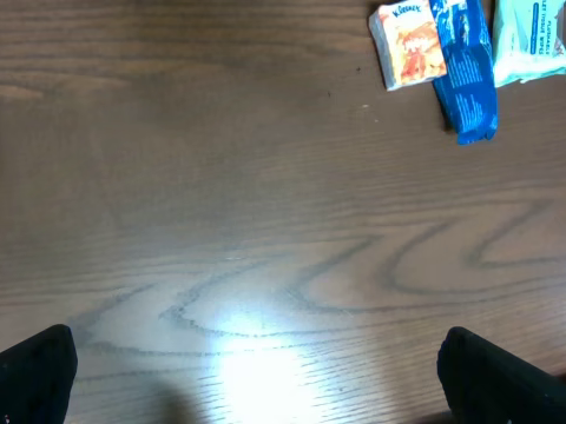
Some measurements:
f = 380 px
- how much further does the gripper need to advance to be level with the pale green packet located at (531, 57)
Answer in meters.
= 0.332
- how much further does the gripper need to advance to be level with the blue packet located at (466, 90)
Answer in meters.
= 0.298
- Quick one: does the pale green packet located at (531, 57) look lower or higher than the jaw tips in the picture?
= Higher
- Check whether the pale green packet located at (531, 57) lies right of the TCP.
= Yes
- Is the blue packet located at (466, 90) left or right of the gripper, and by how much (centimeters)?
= right 19.6
